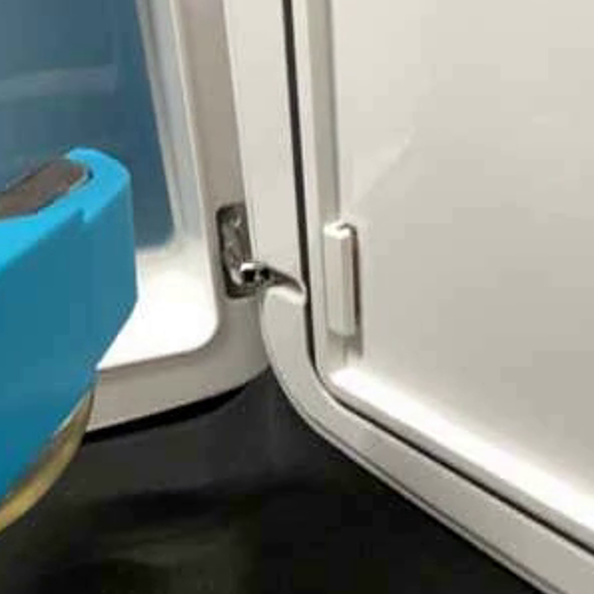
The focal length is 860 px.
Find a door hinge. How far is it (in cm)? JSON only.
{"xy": [246, 274], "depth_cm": 27.8}
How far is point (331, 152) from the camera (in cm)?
23.5
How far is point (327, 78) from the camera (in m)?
0.224
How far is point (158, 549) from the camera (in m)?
0.258
